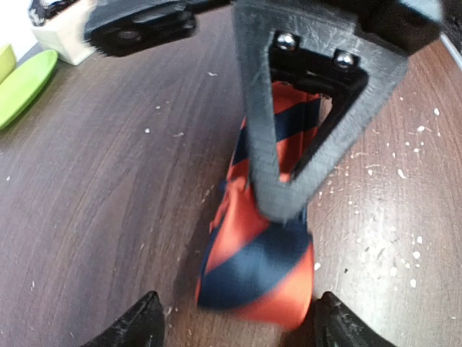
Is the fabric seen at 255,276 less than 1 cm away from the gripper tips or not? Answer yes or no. No.
